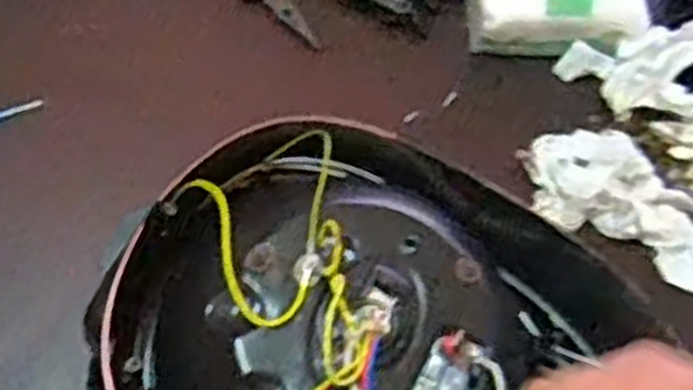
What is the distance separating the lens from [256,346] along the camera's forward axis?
1.567ft

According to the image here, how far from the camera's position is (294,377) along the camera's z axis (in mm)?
470

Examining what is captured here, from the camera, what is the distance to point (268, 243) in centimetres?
49.3

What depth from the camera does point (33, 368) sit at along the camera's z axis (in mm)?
652

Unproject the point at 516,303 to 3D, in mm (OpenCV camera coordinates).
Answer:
(114, 74, 628)

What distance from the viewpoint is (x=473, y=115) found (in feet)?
2.560

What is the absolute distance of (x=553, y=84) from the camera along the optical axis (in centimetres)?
80.6

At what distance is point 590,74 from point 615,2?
6.1 centimetres

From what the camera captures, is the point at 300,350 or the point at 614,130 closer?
the point at 300,350

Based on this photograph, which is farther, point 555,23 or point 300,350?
point 555,23

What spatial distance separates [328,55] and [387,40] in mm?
57

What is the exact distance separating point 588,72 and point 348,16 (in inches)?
8.36

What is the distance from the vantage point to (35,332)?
2.179 feet

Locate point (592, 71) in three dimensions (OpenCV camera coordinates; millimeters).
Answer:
(209, -105, 806)

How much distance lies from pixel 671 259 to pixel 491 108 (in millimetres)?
188

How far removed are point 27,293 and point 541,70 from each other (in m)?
0.475

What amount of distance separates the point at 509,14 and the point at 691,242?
234 millimetres

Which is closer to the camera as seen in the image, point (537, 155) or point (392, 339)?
point (392, 339)

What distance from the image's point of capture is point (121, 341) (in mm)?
563

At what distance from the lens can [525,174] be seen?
2.476 feet

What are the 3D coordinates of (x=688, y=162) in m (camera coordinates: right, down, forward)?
(0.280, -0.026, 0.781)
